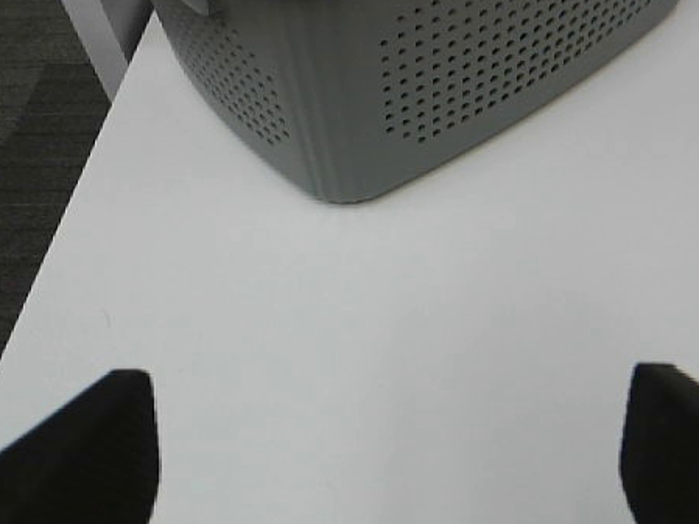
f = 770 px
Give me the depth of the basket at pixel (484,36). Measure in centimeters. 41 cm.
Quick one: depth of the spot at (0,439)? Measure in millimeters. 411 mm.
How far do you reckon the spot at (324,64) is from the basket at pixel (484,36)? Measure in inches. 4 in.
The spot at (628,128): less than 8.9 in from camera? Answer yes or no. No.
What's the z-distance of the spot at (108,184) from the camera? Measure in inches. 20 in.
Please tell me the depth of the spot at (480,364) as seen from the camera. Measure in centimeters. 40 cm.
